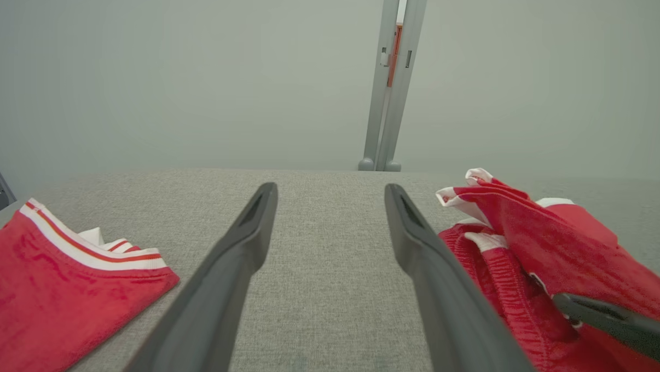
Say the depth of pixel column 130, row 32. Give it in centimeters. About 50.9 cm.
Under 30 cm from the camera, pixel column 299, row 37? No.
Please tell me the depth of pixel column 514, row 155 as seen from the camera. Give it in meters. About 0.704 m.
